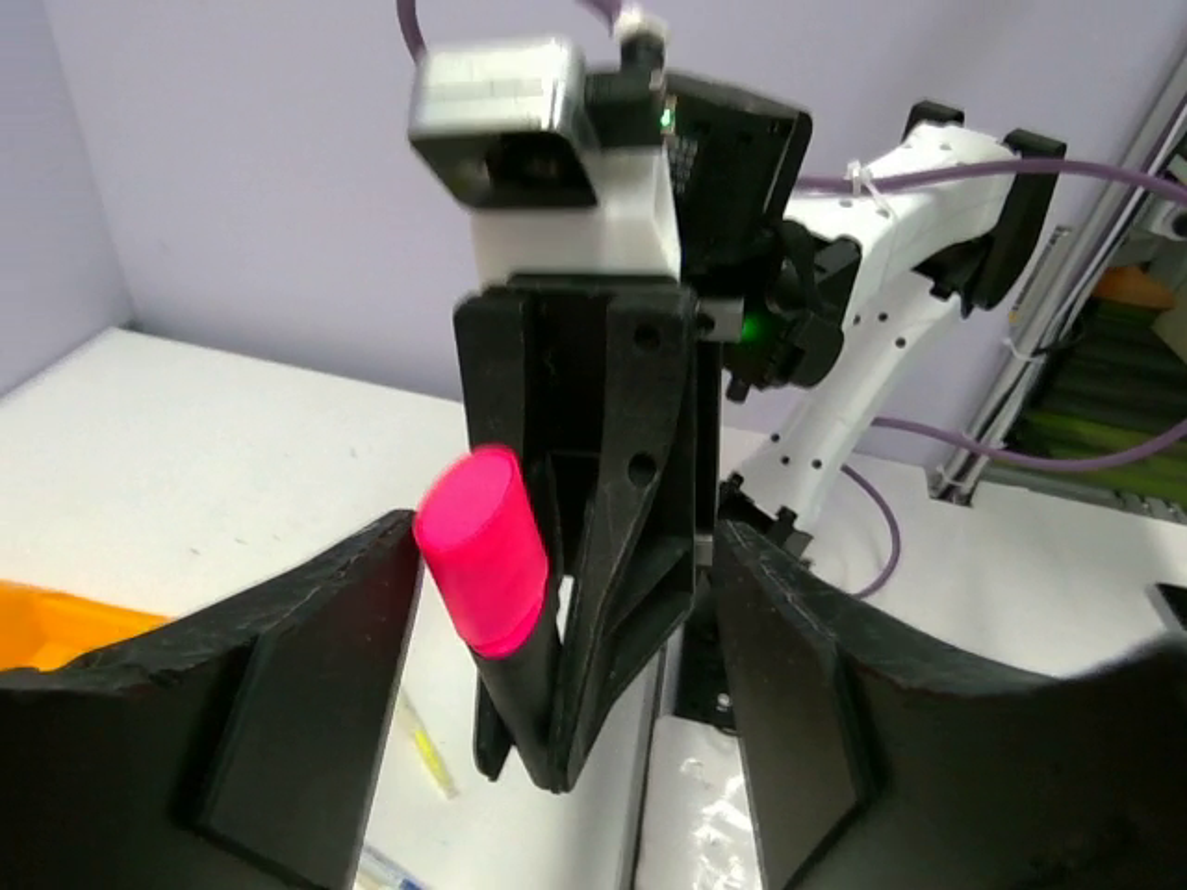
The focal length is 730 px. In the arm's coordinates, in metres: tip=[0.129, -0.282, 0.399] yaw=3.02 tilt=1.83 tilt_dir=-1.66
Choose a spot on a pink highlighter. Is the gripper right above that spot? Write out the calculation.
Pink highlighter: pixel (475, 533)
Where the gripper would land: (555, 603)
Offset right in the image ≈ -0.016 m
Offset up in the image ≈ -0.017 m, after correcting for the viewing angle (in raw pixels, the point is above the landing spot)
Image right, in the arm's axes = (cos(yaw), sin(yaw)) = (cos(3.02), sin(3.02)) = (-0.993, 0.121)
Image up, in the arm's axes = (-sin(yaw), cos(yaw)) = (-0.121, -0.993)
Move = offset right × image right + offset up × image up = -0.016 × (-0.993, 0.121) + (-0.017) × (-0.121, -0.993) = (0.018, 0.015) m
New position = tip + move = (0.129, -0.282) + (0.018, 0.015) = (0.147, -0.267) m
Distance to move = √(0.018² + 0.015²) = 0.023 m
Lined up (within 0.02 m)? 0.023 ≥ 0.02, so no
